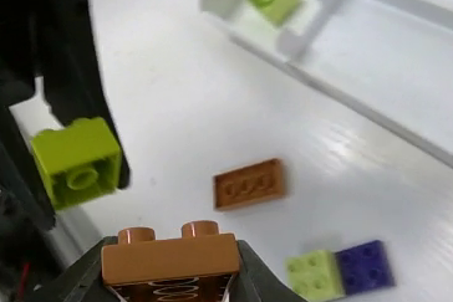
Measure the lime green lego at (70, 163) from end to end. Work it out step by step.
Actual size ≈ 3.4 cm
Opposite edges: (40, 174), (120, 147)
Size in the image = sqrt((120 - 40)^2 + (174 - 147)^2) = 84 px
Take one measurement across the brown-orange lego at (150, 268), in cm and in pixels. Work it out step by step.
Actual size ≈ 3.3 cm
Opposite edges: (102, 273), (238, 260)
Size in the image = sqrt((238 - 102)^2 + (273 - 260)^2) = 137 px
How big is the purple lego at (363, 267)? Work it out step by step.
Actual size ≈ 3.2 cm
Opposite edges: (340, 274), (387, 262)
Size in the image = sqrt((387 - 340)^2 + (274 - 262)^2) = 49 px
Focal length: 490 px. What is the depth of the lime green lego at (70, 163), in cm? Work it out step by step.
Depth = focal length * actual size / size in the image = 490 * 3.4 / 84 = 19.8 cm
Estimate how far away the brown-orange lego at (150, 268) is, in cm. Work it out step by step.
Depth = focal length * actual size / size in the image = 490 * 3.3 / 137 = 11.8 cm
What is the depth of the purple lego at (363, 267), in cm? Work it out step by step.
Depth = focal length * actual size / size in the image = 490 * 3.2 / 49 = 32.0 cm
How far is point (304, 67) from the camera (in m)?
0.406
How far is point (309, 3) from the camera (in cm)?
42.3
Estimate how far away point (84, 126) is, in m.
0.205
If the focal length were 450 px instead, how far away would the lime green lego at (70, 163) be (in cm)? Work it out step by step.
Depth = focal length * actual size / size in the image = 450 * 3.4 / 84 = 18.2 cm
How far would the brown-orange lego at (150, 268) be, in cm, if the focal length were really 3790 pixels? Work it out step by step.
Depth = focal length * actual size / size in the image = 3790 * 3.3 / 137 = 91.3 cm
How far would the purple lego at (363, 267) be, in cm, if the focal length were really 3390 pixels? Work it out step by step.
Depth = focal length * actual size / size in the image = 3390 * 3.2 / 49 = 221.4 cm
